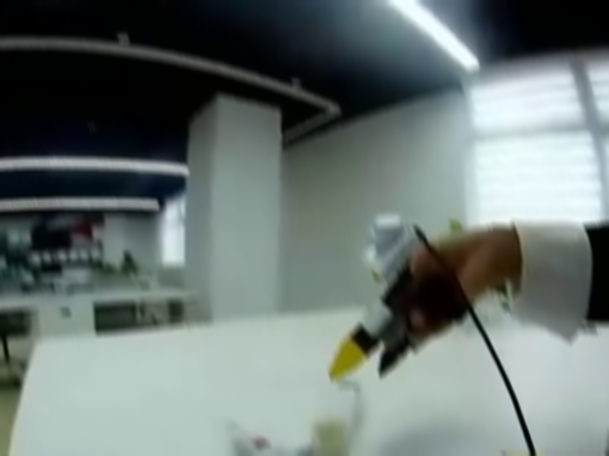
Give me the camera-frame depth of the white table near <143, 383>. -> 1.7 ft
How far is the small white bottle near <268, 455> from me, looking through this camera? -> 0.9 ft
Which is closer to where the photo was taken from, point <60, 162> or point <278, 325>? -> Point <278, 325>
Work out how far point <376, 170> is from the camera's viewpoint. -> 11.0 ft
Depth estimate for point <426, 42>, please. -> 7.9 ft
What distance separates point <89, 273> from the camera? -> 14.1 ft
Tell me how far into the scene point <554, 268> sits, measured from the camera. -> 0.9 ft
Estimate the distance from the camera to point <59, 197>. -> 15.5 ft
